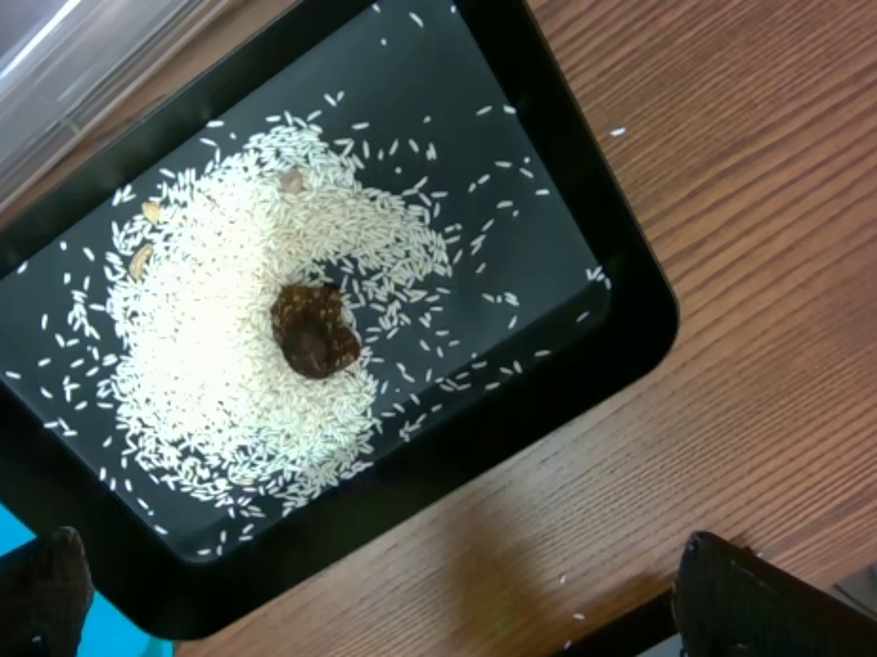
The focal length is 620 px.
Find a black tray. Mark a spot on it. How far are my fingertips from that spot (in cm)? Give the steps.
Where the fingertips would meet: at (378, 564), depth ≈ 9.5 cm
Black tray: at (184, 589), depth ≈ 30.3 cm
Forward = object depth - fingertip depth = 30.3 - 9.5 = 20.8 cm
Right of the fingertips ≈ -9.6 cm
Down from the fingertips ≈ 9.0 cm
Total distance = √(forward² + right² + down²) = √(20.8² + (-9.6)² + 9.0²) = 24.6 cm
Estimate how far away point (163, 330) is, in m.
0.269
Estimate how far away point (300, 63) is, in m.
0.237
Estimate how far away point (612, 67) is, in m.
0.251
